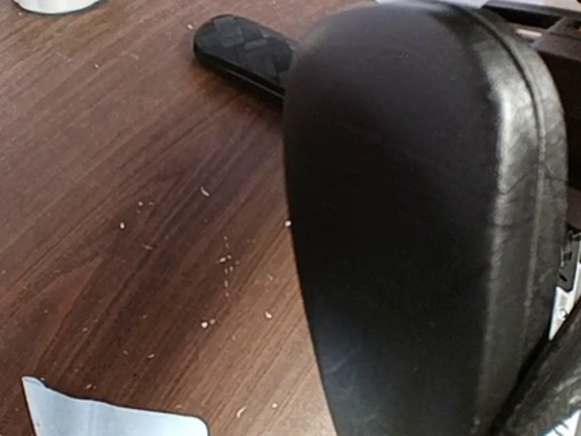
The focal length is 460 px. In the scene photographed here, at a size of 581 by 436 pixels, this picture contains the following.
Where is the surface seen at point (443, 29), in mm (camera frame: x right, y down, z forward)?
(21, -27, 59)

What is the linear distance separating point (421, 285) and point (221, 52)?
35.2 cm

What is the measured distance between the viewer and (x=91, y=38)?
38.3 centimetres

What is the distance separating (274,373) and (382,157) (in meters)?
0.240

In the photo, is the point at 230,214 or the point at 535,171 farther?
the point at 230,214

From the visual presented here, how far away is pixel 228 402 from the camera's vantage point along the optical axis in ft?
0.877

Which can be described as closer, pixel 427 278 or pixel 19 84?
pixel 427 278

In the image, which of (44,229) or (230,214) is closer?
(44,229)

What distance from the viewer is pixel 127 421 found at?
24.3cm

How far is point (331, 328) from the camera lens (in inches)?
4.24

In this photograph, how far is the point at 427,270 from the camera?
0.073 meters

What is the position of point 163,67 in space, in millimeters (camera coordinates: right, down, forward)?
(-117, -136, 389)

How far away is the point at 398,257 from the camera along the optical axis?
0.078 meters

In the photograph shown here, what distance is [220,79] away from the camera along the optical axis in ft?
1.311

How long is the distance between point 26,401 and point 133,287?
0.336 ft

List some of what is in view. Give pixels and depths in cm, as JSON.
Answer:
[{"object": "case", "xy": [435, 252], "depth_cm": 7.0}]

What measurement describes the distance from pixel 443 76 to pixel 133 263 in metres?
0.272

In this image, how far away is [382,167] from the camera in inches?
2.94
